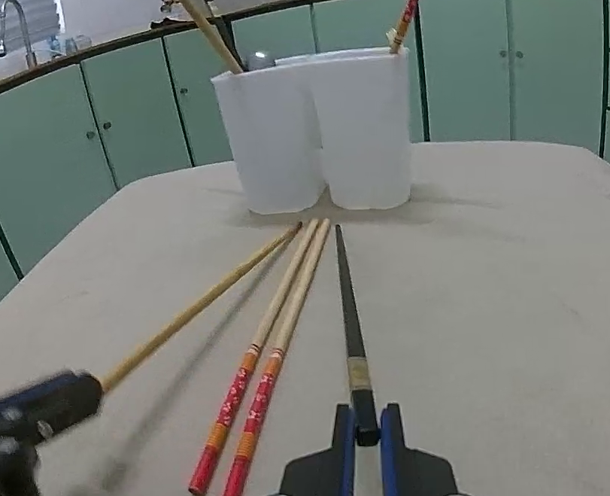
- Find which of point [529, 244] and point [498, 84] lies farther from the camera.
- Point [498, 84]
- Find which of point [84, 187] and point [574, 230] lies farther from the camera.
- Point [84, 187]
- Find which of point [477, 91] and point [195, 241] lies farther from the camera.
- Point [477, 91]
- How far is point [426, 108] to point [477, 91]? Report lengths in cm.
- 24 cm
- is the camera less than 350 cm away from point [426, 108]
- Yes
